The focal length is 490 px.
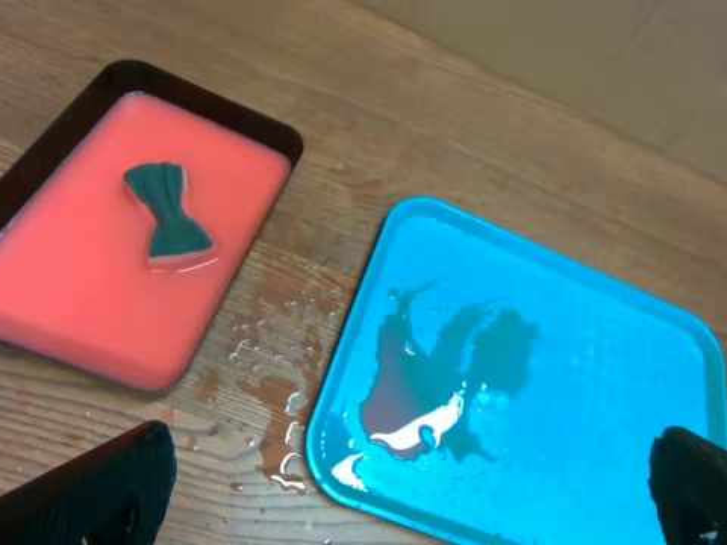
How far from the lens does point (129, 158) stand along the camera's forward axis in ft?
1.51

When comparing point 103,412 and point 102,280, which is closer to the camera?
point 103,412

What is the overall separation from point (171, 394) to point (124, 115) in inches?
10.31

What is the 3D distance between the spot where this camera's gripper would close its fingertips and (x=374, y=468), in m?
0.32

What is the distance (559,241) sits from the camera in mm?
549

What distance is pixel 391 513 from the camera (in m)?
0.38

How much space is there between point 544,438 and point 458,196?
26.7 centimetres

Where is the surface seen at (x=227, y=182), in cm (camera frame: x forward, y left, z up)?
(47.3, 12.4, 8.4)

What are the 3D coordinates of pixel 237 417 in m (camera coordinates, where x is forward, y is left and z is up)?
(0.393, 0.097, -0.112)

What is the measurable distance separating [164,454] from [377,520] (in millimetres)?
328

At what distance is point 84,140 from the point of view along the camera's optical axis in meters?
0.45

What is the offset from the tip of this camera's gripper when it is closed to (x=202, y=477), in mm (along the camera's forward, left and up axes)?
(275, 125, -115)

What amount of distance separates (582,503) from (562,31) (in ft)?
1.75

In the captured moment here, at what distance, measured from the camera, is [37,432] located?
14.21 inches

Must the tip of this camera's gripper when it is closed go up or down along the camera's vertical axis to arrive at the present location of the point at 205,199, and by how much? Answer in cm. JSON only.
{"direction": "up", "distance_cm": 10.0}

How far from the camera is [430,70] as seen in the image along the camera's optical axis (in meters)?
0.62

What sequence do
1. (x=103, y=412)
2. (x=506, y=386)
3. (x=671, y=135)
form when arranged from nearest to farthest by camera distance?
(x=103, y=412) < (x=506, y=386) < (x=671, y=135)

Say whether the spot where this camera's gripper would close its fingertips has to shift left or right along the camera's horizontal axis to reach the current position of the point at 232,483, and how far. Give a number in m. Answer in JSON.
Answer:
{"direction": "left", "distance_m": 0.104}

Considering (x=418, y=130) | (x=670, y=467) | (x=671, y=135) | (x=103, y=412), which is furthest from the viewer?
(x=671, y=135)

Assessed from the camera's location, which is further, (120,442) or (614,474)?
(614,474)

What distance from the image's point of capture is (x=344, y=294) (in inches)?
18.05

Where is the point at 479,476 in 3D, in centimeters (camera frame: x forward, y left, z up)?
(41.0, -9.9, -17.4)

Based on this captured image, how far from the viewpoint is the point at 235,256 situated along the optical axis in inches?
17.45

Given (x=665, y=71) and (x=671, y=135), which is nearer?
(x=665, y=71)

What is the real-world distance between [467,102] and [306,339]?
1.222 feet

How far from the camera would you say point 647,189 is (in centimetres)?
62.5

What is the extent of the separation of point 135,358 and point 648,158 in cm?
67.2
